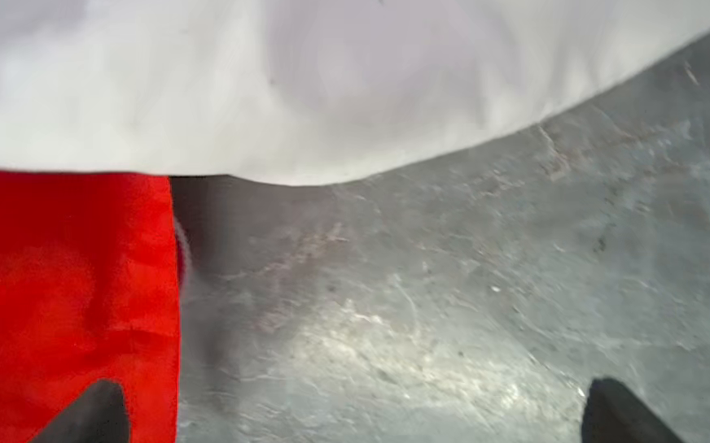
**What's the camera's distance to pixel (606,439)?
1. 6.8 centimeters
2. 13.4 centimeters
3. 18.9 centimeters
4. 9.5 centimeters**
4. 9.5 centimeters

**Tell me if pixel (640,232) is nearer to the camera than 30 centimeters.
1. Yes
2. No**
1. Yes

**Guess how far pixel (569,389) is from the lens.
1. 33.8 centimeters
2. 15.3 centimeters
3. 22.8 centimeters**
3. 22.8 centimeters

**Estimate the distance from the camera to pixel (650,317).
1. 7.3 centimeters
2. 14.8 centimeters
3. 21.1 centimeters
4. 10.4 centimeters**
3. 21.1 centimeters

**How far is pixel (655,185) from me, looking through this camera?
1. 212.9 centimeters
2. 44.1 centimeters
3. 20.0 centimeters
4. 96.8 centimeters**
3. 20.0 centimeters

**I need the actual distance from pixel (655,185) to pixel (585,180), not the on-screen one.
1. 2.3 centimeters
2. 1.1 centimeters**
1. 2.3 centimeters

**Pixel (585,180) vs pixel (225,296), which is nearer the lens?
1. pixel (585,180)
2. pixel (225,296)**
1. pixel (585,180)

